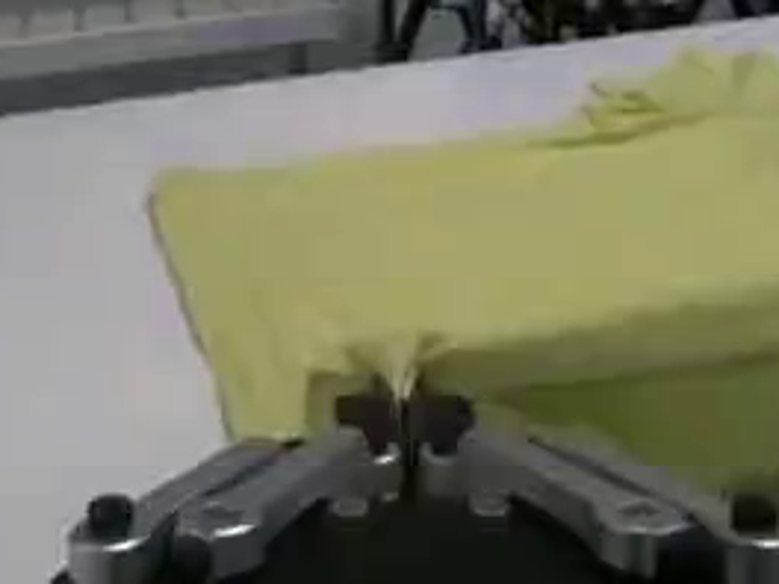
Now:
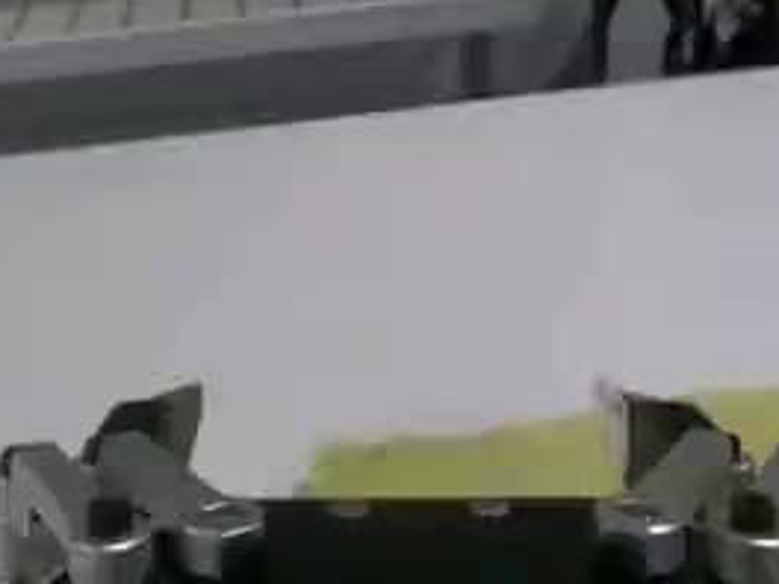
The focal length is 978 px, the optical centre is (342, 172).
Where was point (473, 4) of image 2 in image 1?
[283, 20]
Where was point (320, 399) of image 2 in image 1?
[125, 276]
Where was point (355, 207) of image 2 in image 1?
[161, 159]
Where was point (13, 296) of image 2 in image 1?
out of view
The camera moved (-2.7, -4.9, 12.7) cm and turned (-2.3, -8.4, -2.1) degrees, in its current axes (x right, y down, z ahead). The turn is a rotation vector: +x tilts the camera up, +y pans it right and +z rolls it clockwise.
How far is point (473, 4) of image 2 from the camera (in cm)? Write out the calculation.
Match in image 1: (283, 20)
Lens distortion: small
With the camera's turn undone = (283, 20) rotated by (2.3, 8.4, 2.1) degrees = (433, -20)
Parallax in x = 433 - 473 = -40 px
Pixels from centre = 433 - 342 = 91 px
Depth = (focal length * move right - pixels from centre * move ahead) / parallax = (978 * (-2.7) - 91 * 12.7) / (-40) = (-2640.6 - 1155.7) / (-40) = -3796.3 / (-40) = 94.9 cm
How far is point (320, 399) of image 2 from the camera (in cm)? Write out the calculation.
Match in image 1: (125, 276)
Lens distortion: small
With the camera's turn undone = (125, 276) rotated by (2.3, 8.4, 2.1) degrees = (269, 229)
Parallax in y = 229 - 399 = -170 px
Pixels from centre = 229 - 172 = 57 px
Depth = (focal length * move down - pixels from centre * move ahead) / parallax = (978 * (-4.9) - 57 * 12.7) / (-170) = (-4792.2 - 723.9) / (-170) = -5516.1 / (-170) = 32.4 cm
